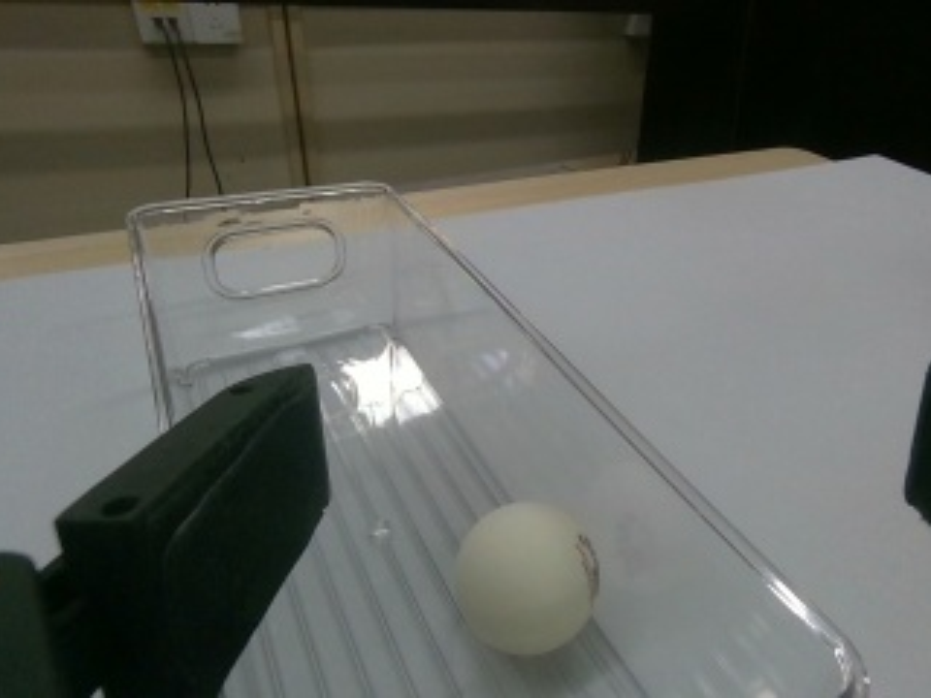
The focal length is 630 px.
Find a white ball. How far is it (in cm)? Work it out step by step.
Pixel: (528, 568)
Edge pixels: (528, 504), (528, 652)
Size in pixels = 652 − 504 = 148 px
Physical size ≈ 3.8 cm
Depth = focal length × physical size / size in pixels = 630 × 3.8 / 148 = 16.2 cm
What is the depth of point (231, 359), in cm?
28.1
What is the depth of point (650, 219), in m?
0.458
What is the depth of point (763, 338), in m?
0.340
